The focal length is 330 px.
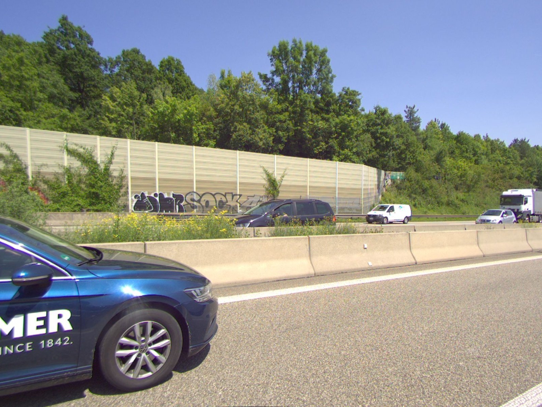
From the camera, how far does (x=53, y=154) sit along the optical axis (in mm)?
21179

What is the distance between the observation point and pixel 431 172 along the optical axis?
2440 inches

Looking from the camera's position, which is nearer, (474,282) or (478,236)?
(474,282)

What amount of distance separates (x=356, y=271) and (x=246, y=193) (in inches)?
880

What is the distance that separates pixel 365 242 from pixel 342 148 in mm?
32016

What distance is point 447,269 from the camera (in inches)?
321

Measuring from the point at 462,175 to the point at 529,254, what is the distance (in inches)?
2411

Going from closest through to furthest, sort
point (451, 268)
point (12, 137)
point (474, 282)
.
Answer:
point (474, 282)
point (451, 268)
point (12, 137)

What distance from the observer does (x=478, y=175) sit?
235ft

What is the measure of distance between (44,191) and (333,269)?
2109 centimetres

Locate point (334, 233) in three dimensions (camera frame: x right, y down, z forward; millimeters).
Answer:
(1464, 658, 7763)

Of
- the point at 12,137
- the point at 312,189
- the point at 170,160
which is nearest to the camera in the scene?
the point at 12,137

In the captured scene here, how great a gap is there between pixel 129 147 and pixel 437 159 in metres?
55.3

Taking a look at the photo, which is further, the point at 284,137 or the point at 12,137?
the point at 284,137

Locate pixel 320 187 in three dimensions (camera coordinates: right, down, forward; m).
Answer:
(5.12, -1.61, 34.62)

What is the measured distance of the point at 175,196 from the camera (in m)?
25.9

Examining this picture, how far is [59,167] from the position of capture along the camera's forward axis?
2141 cm

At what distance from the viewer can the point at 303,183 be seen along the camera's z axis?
3328cm

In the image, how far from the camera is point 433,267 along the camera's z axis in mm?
8461

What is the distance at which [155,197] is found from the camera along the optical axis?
81.7 ft

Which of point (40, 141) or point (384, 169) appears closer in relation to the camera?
point (40, 141)

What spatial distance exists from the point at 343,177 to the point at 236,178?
1314 cm

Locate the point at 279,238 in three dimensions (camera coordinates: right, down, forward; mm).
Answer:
(179, 696, 6967)
